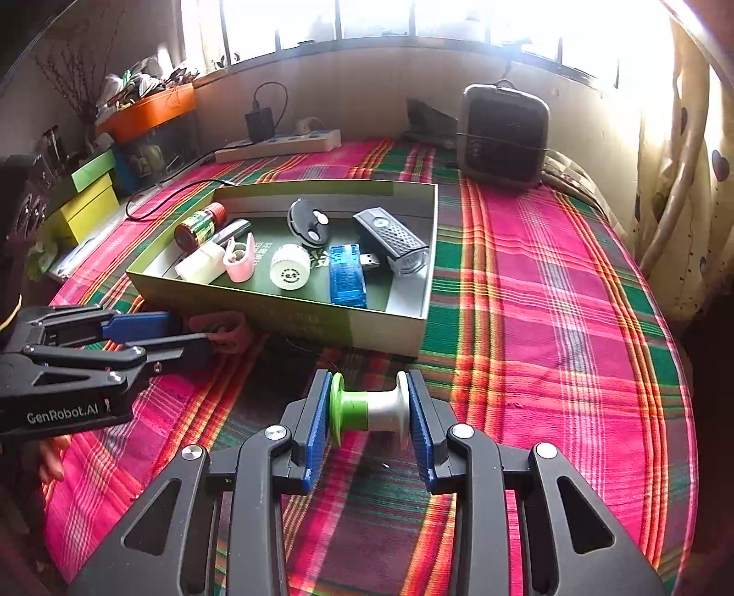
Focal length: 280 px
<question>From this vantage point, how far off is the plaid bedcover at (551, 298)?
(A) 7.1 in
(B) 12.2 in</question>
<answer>A</answer>
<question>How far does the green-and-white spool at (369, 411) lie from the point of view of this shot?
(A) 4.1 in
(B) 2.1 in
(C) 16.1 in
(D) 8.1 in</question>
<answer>A</answer>
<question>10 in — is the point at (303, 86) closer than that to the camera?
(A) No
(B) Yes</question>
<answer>A</answer>
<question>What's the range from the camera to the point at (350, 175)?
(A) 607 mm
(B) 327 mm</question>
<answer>B</answer>
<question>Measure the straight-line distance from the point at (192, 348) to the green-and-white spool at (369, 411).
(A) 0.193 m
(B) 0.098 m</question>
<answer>B</answer>
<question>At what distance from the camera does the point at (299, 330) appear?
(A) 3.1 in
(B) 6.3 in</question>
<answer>B</answer>
